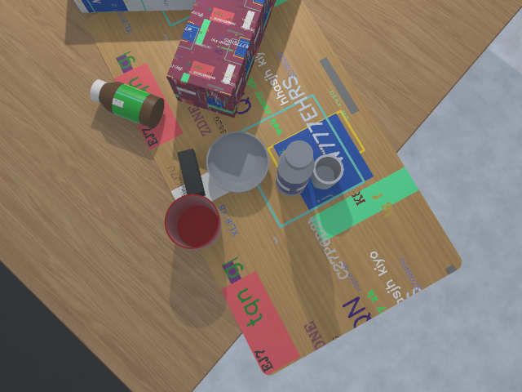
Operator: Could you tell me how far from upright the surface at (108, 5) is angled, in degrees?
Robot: ~0°.
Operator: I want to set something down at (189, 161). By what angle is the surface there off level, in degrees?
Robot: ~0°.
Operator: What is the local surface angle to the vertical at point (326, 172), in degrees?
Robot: ~89°.
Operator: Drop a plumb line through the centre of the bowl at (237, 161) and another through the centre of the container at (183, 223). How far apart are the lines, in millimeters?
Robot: ~100 mm.
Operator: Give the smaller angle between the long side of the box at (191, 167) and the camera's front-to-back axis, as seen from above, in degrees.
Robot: ~14°.
